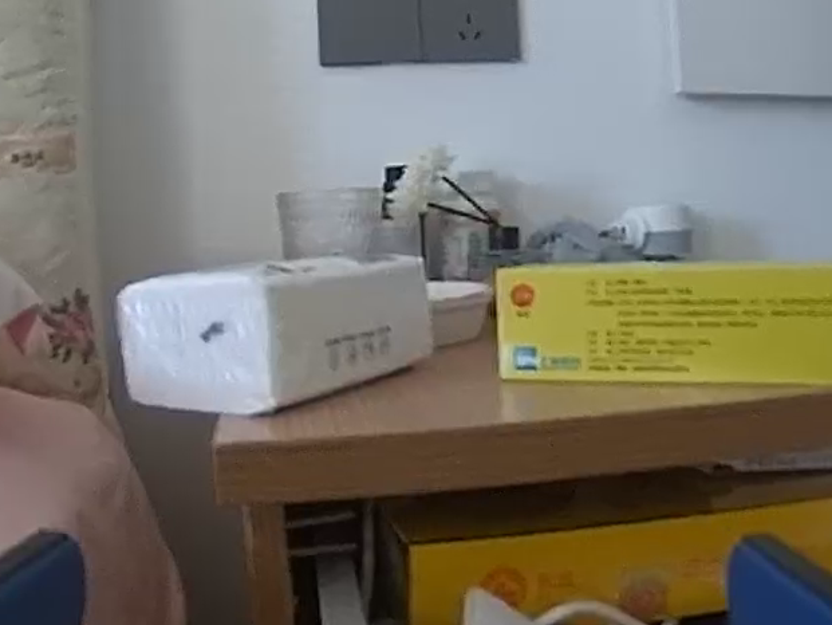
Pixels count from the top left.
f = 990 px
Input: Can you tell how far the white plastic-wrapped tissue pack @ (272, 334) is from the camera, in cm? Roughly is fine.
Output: I'd say 40 centimetres.
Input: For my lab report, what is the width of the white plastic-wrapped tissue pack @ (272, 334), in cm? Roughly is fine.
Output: Around 6 centimetres, I'd say.
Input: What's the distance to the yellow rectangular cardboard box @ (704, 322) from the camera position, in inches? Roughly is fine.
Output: Somewhere near 17 inches.
